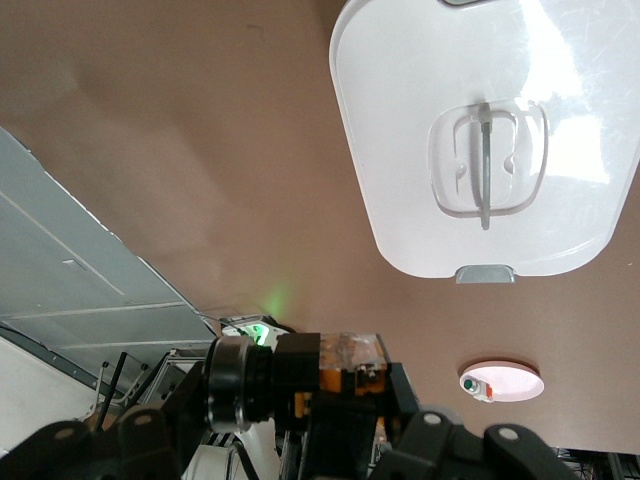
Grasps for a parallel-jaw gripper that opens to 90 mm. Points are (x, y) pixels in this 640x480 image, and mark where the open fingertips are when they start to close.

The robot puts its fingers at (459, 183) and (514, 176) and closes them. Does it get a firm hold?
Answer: Yes

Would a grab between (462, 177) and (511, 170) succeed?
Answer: Yes

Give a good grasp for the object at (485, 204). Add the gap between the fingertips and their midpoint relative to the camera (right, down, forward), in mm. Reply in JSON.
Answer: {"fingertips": [[469, 177], [503, 174]], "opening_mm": 28, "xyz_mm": [148, -62, 351]}

